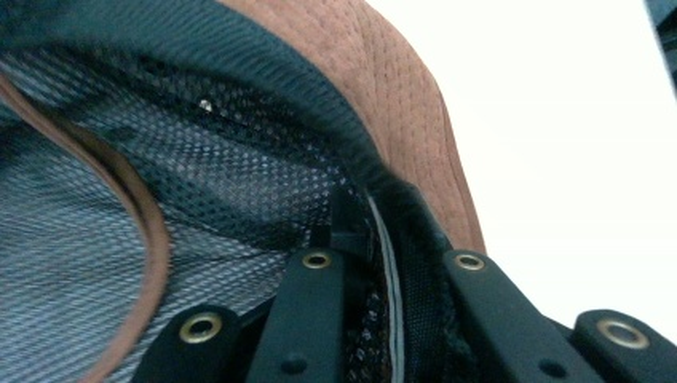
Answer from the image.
Say which is nearer to the lens: the point at [462, 72] or the point at [34, 177]. Answer in a sentence. The point at [34, 177] is the nearer one.
From the camera, how far is the point at [487, 190]? Tell me briefly. Depth: 6.4 in.
What's the camera's distance to the point at [107, 198]? Tell me briefly. About 5.5 in from the camera.
In this image, which is closer: the point at [569, 249] or the point at [615, 131]? Answer in a sentence. That would be the point at [569, 249].
Can you measure the point at [487, 190] to the point at [107, 198]? Tell me briefly. Roughly 6.5 in.
From where this photo was taken, how far away is the point at [605, 139]? Tell me briefly. Looks like 7.2 in.
Please estimate how far the point at [615, 131] lies from the point at [605, 139]. Tell me briefly. ~0.4 in
